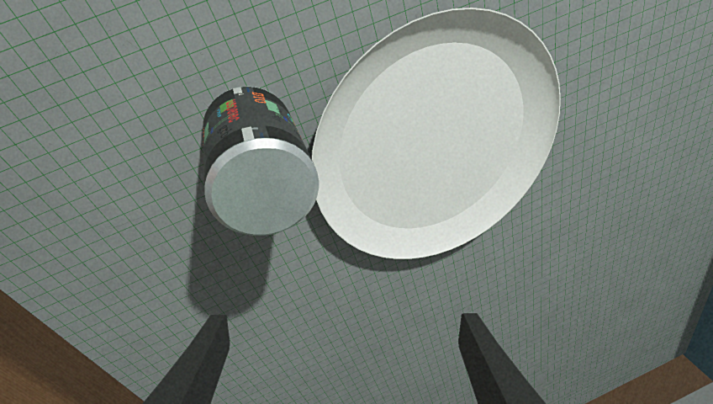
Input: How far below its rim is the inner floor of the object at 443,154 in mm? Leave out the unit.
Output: 17
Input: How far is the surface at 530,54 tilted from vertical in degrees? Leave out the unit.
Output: 61
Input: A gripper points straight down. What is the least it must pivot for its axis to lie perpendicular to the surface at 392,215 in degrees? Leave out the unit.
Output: 0
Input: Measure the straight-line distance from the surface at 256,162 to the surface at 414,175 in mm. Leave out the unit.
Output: 216
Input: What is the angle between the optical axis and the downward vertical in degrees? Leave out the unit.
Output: 38
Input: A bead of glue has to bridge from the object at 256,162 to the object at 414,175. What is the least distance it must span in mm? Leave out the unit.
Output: 16
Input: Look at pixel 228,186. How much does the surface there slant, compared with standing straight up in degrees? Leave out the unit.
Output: 90
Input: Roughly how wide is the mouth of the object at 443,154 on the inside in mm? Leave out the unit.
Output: 264
